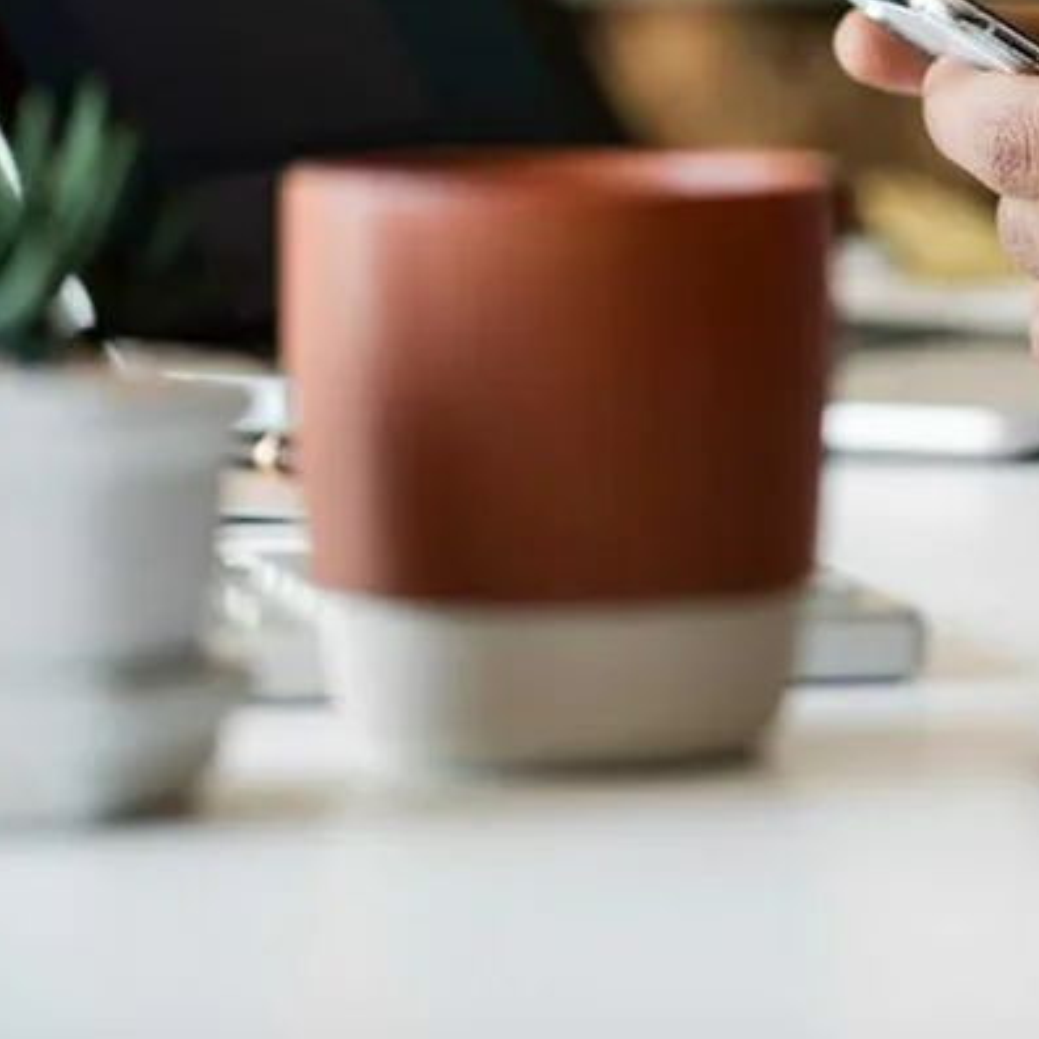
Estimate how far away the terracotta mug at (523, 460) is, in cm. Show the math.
Opposite edges: (554, 154), (554, 769)
Real size ≈ 9.2 cm
Apparent size = 769 − 154 = 615 px
Focal length ≈ 6130 px
Depth = focal length × real size / apparent size = 6130 × 9.2 / 615 = 91.7 cm
